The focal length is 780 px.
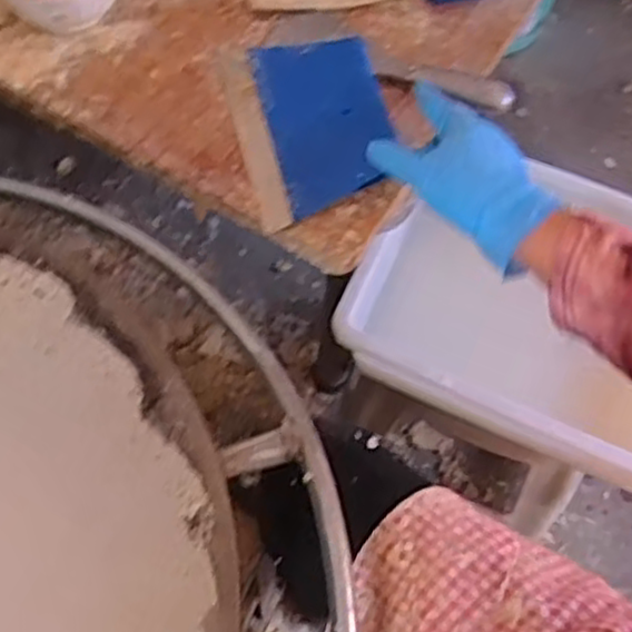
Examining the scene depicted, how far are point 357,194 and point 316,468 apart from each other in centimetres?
22.0

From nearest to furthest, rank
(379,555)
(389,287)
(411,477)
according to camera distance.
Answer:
1. (379,555)
2. (411,477)
3. (389,287)

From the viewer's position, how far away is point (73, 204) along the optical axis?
64.4 cm

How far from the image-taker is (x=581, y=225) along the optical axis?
18.64 inches

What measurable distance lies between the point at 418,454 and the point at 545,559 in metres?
0.552

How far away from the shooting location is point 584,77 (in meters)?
1.542

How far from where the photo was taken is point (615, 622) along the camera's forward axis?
1.648 ft

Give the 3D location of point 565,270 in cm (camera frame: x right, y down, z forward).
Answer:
(15.2, -2.8, 48.3)

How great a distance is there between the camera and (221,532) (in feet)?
1.559

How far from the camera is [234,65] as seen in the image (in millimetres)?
691

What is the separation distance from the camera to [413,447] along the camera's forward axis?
3.655 ft

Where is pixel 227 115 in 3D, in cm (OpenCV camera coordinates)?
(-7.5, -17.1, 65.9)

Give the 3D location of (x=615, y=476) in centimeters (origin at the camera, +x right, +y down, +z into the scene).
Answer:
(26.7, 14.3, 71.3)

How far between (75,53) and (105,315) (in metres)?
0.289

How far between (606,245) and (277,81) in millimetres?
331

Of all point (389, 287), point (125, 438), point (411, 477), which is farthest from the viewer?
point (389, 287)

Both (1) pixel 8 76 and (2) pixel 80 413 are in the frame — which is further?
(1) pixel 8 76

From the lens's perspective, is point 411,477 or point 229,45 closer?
point 411,477

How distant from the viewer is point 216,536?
0.473 metres

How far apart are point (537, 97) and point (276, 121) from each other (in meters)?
0.936

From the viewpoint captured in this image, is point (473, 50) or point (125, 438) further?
point (473, 50)

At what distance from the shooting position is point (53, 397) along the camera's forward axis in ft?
1.712

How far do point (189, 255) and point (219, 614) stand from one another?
0.870m
